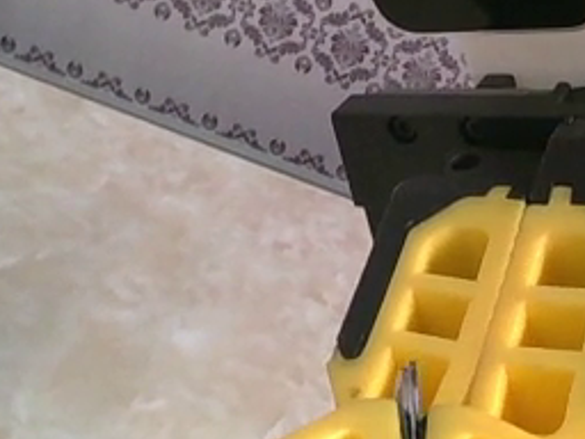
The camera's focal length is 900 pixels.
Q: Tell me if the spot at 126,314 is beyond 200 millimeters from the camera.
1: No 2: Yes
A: 2
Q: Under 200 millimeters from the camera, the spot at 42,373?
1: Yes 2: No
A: 2
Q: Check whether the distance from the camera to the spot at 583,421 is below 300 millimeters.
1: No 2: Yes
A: 2
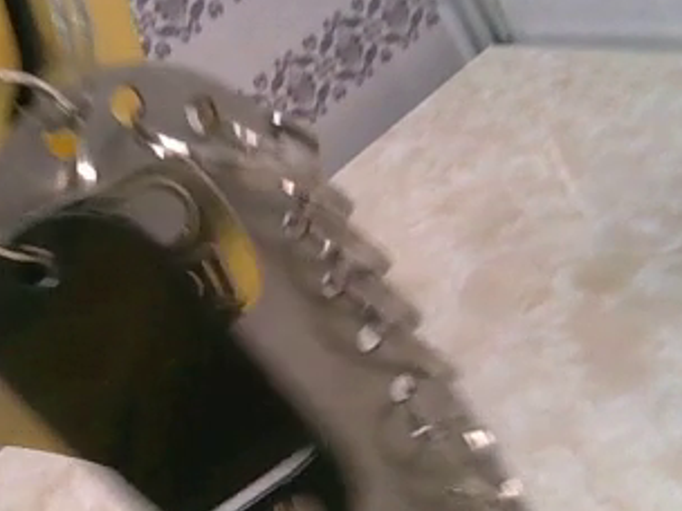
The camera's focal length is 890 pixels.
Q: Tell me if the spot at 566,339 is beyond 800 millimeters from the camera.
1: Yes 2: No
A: 2
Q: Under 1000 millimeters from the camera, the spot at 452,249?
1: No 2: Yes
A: 2
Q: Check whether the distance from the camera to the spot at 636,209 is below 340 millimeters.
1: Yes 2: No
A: 2
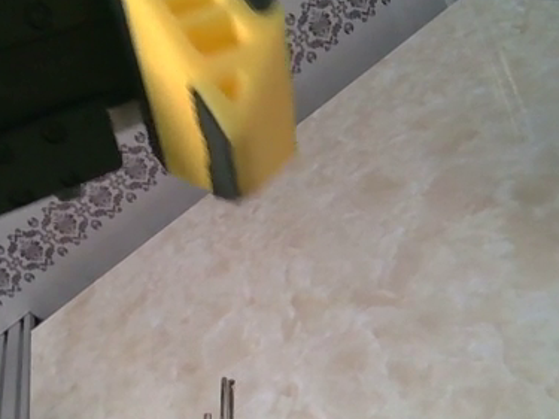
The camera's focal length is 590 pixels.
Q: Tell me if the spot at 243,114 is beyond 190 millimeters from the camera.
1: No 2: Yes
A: 1
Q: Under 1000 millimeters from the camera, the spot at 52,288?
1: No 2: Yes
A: 2
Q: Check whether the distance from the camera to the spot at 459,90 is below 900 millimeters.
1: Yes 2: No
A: 1
